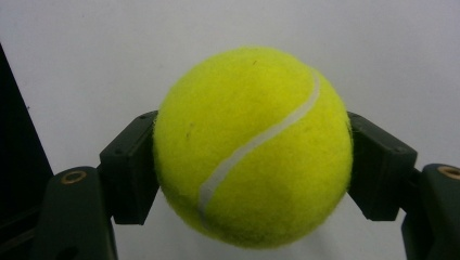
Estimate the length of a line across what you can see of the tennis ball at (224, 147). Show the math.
Actual size ≈ 6.3 cm
Edges: (154, 147), (350, 147)
Size in the image = 350 − 154 = 196 px
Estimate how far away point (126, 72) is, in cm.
17.2
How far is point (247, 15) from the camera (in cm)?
17.1
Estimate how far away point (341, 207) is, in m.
0.145
